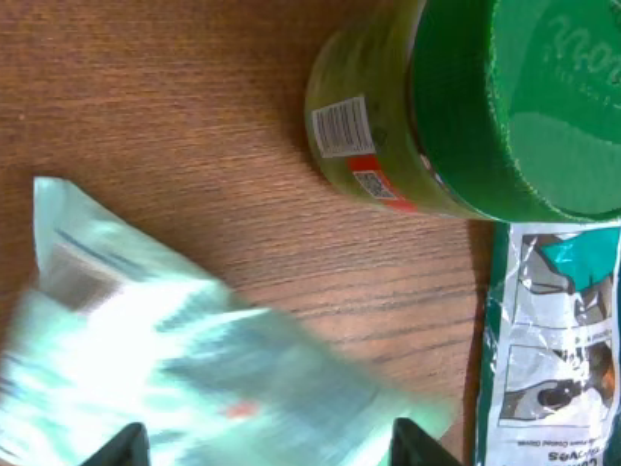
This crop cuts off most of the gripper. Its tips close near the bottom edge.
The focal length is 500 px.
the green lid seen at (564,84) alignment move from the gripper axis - right 0.06m, up 0.06m
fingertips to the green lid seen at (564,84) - 0.09m
